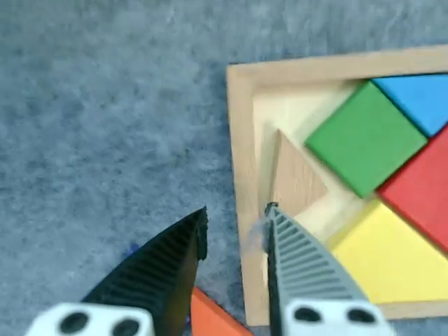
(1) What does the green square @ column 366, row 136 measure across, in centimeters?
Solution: 3.4 cm
